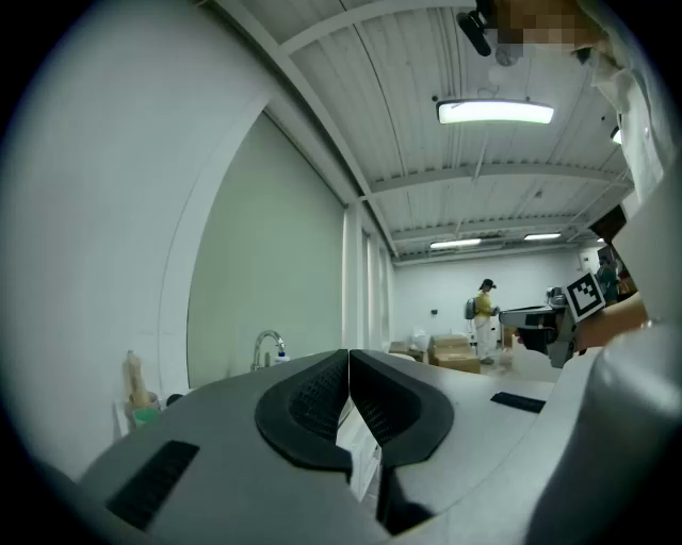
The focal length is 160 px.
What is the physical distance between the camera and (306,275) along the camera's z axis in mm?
1292

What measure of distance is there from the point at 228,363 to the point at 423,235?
376.1 cm

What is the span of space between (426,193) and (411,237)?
1.271m

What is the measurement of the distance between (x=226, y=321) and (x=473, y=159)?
2.996 metres

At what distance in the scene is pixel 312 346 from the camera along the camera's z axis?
1255 mm

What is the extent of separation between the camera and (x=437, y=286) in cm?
411.0

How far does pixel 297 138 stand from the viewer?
119.0cm

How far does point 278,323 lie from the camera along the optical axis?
964 millimetres

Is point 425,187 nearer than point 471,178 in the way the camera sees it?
No

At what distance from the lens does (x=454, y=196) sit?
88.59 inches

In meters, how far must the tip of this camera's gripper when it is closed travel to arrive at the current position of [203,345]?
0.798

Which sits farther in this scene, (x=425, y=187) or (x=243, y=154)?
(x=425, y=187)

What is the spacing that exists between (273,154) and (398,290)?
13.902 ft

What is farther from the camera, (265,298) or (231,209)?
(265,298)

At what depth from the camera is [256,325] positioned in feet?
2.655

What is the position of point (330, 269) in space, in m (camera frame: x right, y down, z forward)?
(-0.148, -0.017, 1.693)

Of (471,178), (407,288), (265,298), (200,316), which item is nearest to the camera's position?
(200,316)

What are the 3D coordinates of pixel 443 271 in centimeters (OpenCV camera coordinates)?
(277.9, 1.5, 412.6)

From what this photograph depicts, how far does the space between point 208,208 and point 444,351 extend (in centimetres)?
286.0

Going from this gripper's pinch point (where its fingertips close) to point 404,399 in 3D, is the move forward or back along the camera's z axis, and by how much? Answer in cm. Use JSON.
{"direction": "back", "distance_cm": 5.2}

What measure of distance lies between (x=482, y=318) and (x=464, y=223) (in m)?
2.048

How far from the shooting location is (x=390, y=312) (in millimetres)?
3475

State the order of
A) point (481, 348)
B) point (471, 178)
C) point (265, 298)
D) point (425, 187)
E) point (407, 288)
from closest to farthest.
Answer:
point (265, 298) → point (471, 178) → point (425, 187) → point (481, 348) → point (407, 288)

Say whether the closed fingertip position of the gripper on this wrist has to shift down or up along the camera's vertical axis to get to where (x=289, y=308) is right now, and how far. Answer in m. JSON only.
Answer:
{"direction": "down", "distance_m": 0.203}

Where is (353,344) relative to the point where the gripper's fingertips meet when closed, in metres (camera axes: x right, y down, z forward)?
(0.086, 0.771, 1.612)

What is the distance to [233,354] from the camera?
0.654 m

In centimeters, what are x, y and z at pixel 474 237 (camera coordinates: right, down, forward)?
(316.3, -82.1, 327.4)
